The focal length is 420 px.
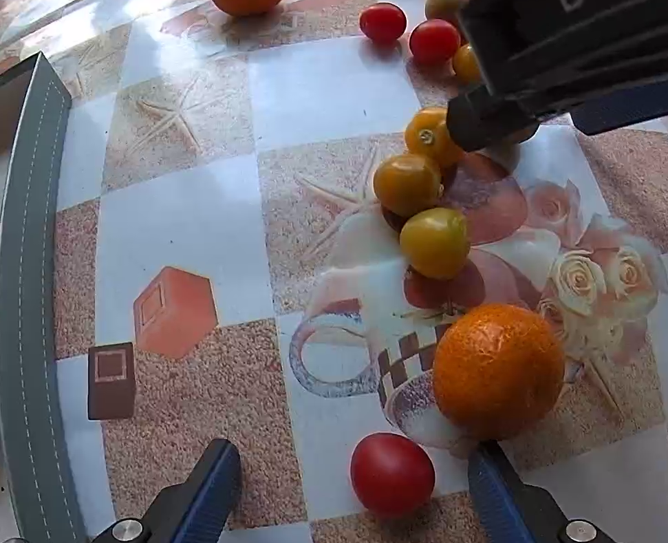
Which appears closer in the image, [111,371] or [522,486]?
[522,486]

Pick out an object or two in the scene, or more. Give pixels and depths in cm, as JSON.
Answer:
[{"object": "red cherry tomato", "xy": [391, 475], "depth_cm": 9.9}, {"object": "orange mandarin", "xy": [498, 371], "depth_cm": 9.4}]

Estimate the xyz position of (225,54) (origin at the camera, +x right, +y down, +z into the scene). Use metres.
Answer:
(-0.051, -0.104, 0.178)

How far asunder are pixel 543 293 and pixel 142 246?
14.2 cm

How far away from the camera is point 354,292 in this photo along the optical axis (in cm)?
13.4

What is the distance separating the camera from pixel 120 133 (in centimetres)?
16.5

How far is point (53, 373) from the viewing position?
0.125 metres

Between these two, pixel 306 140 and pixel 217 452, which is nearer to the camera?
pixel 217 452

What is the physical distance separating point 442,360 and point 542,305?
5.1 cm

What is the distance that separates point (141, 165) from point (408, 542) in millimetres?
167

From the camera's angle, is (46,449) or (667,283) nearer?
(46,449)

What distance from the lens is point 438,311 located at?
0.131 metres

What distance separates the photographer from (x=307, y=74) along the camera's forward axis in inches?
6.67

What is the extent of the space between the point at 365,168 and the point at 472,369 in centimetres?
8.4

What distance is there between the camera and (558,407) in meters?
0.118

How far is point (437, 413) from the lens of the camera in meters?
0.120

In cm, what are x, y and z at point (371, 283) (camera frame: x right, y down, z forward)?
(1.2, 0.4, 13.5)

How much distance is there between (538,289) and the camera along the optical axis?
0.132 m
